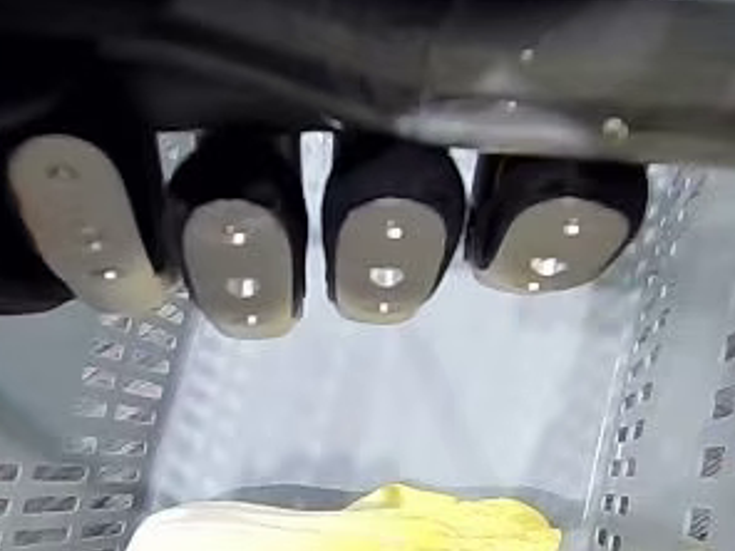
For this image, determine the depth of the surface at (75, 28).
0.060 metres
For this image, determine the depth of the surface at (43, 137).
0.069 metres
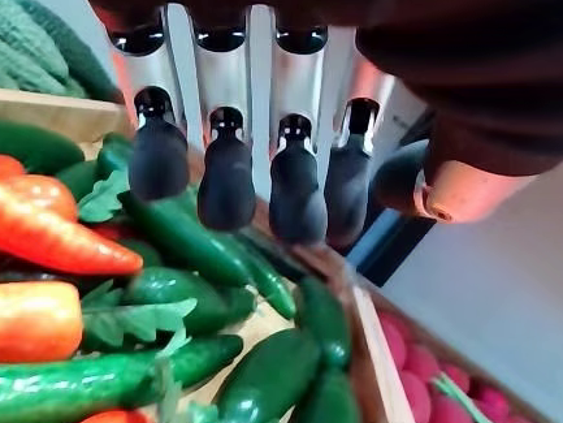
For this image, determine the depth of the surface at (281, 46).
0.107 metres
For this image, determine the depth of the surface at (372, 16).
0.062 metres
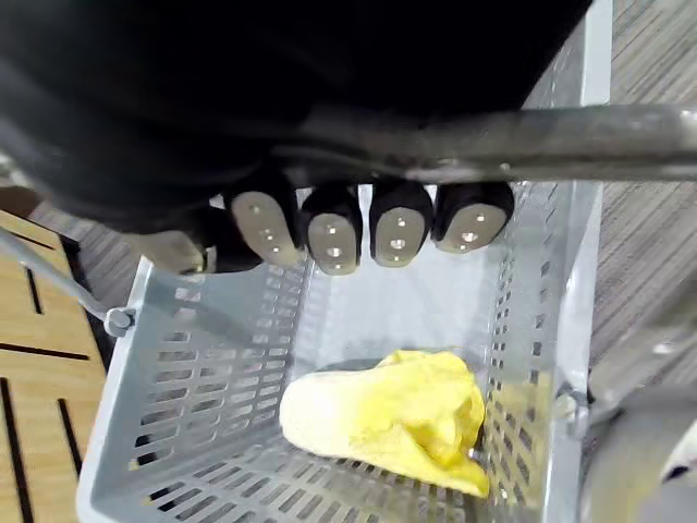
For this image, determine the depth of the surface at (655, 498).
0.149 metres
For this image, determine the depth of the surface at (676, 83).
0.523 metres
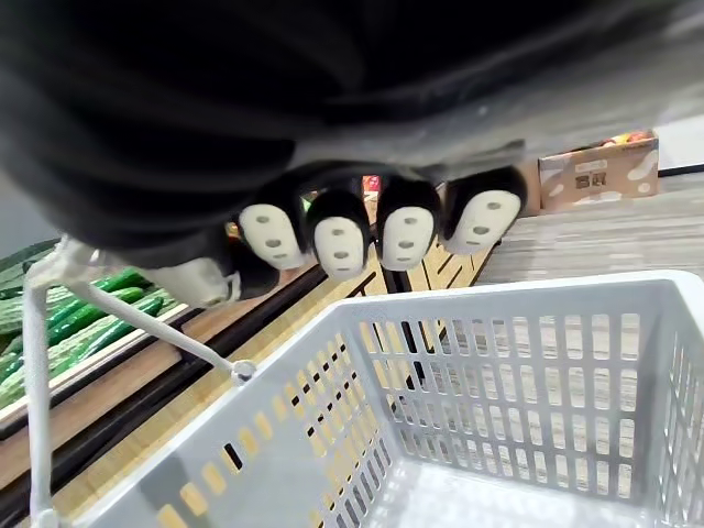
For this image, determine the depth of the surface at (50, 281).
0.152 metres
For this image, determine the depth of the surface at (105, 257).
0.114 metres
